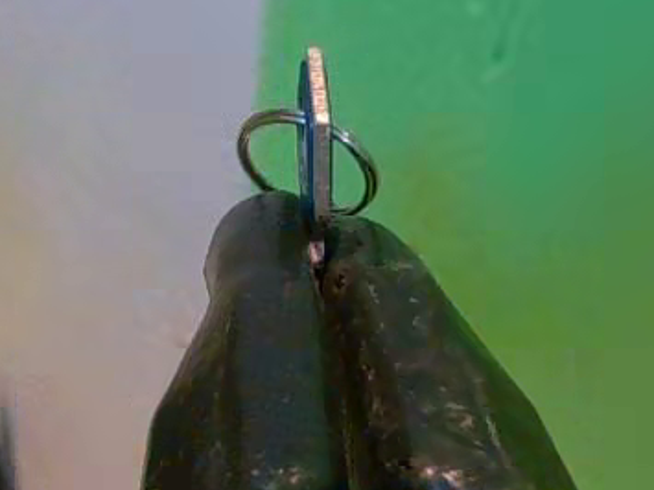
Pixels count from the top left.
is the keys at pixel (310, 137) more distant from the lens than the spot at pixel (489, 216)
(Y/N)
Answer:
N
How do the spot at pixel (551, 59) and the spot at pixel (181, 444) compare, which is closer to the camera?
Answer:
spot at pixel (181, 444)
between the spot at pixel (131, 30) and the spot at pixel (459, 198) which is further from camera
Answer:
spot at pixel (131, 30)
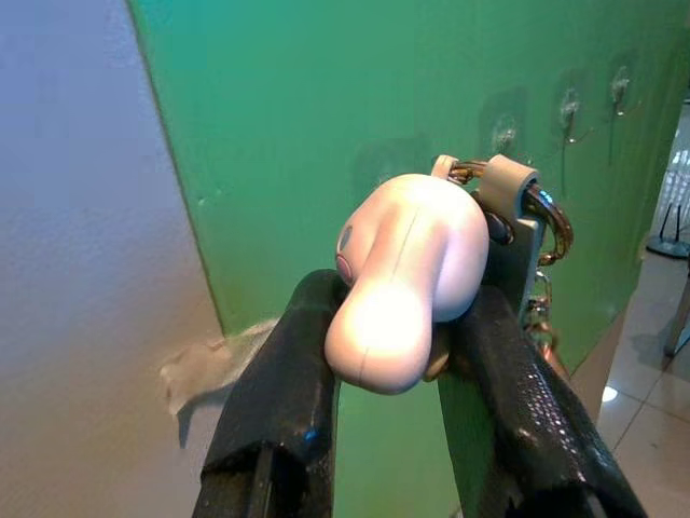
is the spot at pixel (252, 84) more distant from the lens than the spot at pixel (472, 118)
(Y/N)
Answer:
N
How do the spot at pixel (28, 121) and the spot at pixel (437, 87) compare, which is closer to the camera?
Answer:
spot at pixel (28, 121)
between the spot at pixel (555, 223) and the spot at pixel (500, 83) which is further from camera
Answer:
spot at pixel (500, 83)
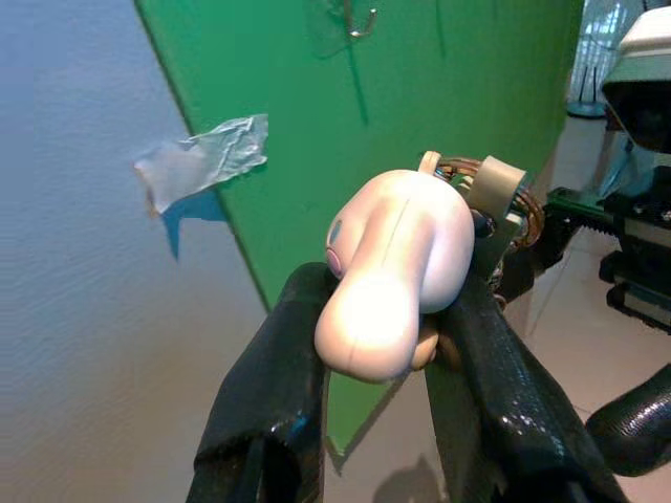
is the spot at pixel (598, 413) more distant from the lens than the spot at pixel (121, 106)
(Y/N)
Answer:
N
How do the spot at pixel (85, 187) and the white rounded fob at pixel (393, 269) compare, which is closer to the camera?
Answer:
white rounded fob at pixel (393, 269)
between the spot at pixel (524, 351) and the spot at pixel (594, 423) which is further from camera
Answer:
spot at pixel (594, 423)
